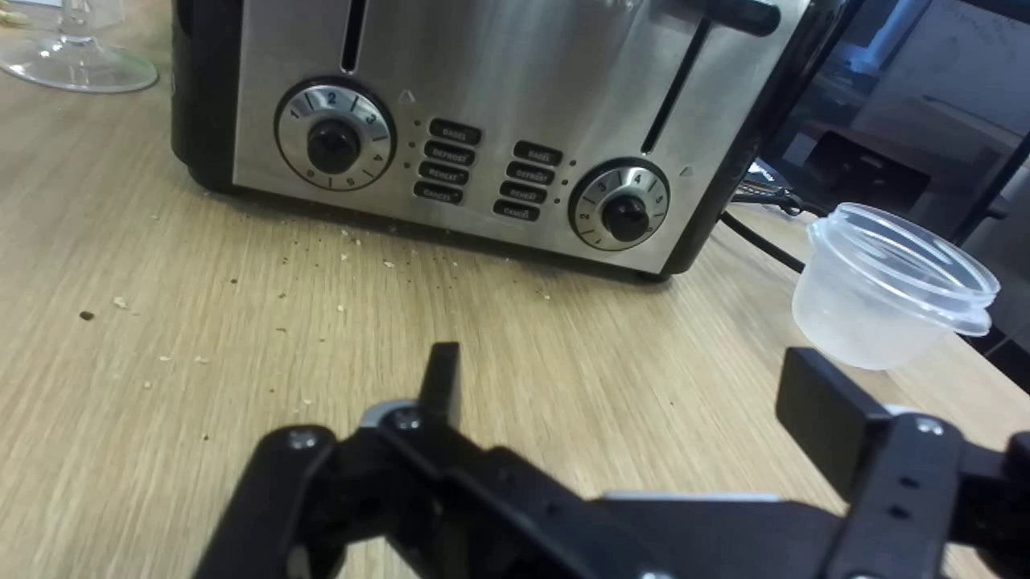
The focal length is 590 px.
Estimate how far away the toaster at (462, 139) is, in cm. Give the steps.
Real size ~ 27.8 cm
Edge pixels: (172, 139), (763, 139)
Apparent size = 763 - 172 = 591 px
Depth = focal length * real size / apparent size = 590 * 27.8 / 591 = 27.8 cm
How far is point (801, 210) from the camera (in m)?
0.54
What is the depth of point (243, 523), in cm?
8.6
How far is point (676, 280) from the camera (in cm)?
36.5
